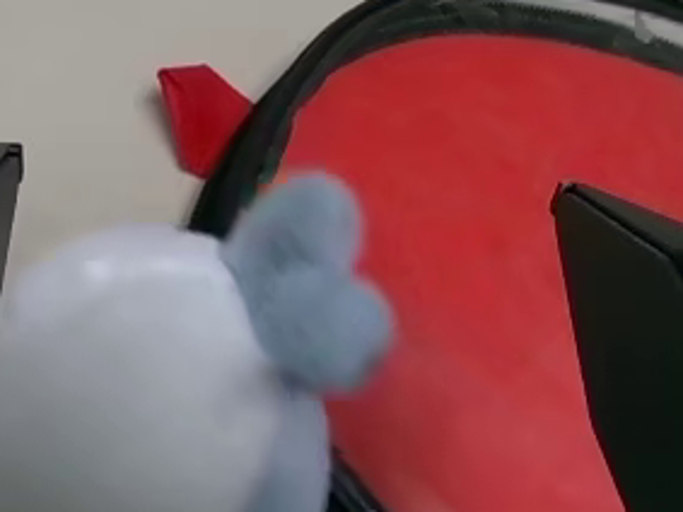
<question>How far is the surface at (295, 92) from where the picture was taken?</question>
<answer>I'd estimate 23.7 cm.</answer>
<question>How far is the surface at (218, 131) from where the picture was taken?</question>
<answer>I'd estimate 23.5 cm.</answer>
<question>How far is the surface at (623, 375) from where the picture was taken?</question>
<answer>I'd estimate 11.3 cm.</answer>
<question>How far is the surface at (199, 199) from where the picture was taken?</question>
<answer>I'd estimate 22.5 cm.</answer>
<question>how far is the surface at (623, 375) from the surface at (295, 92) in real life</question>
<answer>Straight line: 14.2 cm.</answer>
